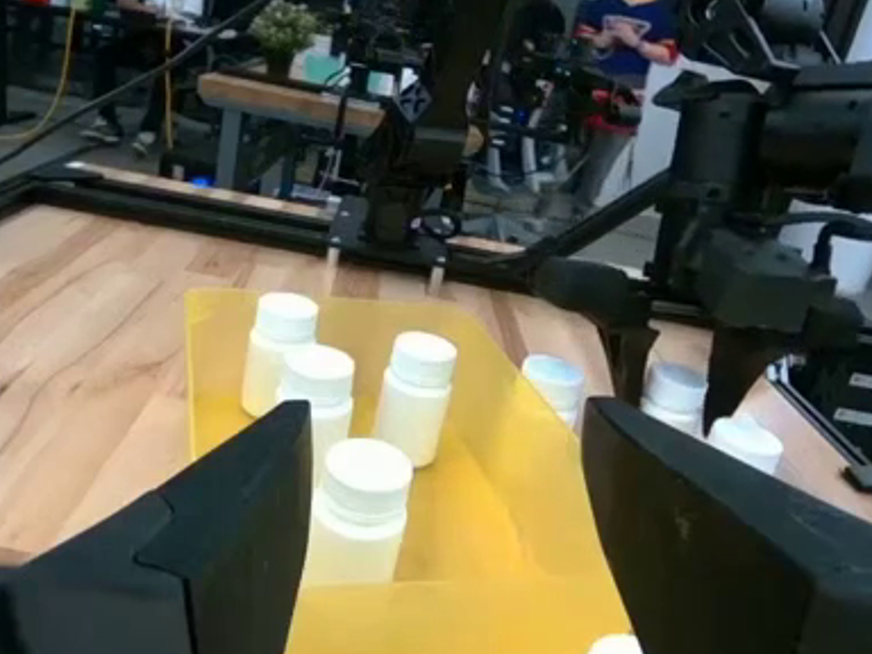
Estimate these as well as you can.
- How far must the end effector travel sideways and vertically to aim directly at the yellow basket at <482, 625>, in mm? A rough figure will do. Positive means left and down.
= -23, 143
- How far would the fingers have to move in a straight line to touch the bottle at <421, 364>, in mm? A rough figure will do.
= 295
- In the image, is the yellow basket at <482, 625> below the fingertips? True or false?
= True
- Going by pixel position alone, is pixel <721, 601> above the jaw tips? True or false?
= False
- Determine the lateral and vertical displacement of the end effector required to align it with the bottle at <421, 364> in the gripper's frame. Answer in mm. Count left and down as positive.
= -6, 113
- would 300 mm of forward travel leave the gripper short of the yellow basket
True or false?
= False
